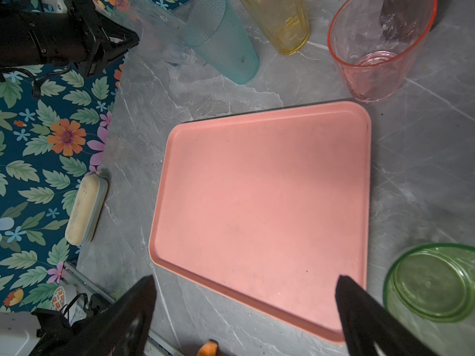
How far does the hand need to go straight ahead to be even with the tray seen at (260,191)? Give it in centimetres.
20.6
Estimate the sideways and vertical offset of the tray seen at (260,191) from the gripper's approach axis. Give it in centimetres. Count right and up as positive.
[3.0, -7.5]
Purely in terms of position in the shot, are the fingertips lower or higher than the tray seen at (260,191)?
lower
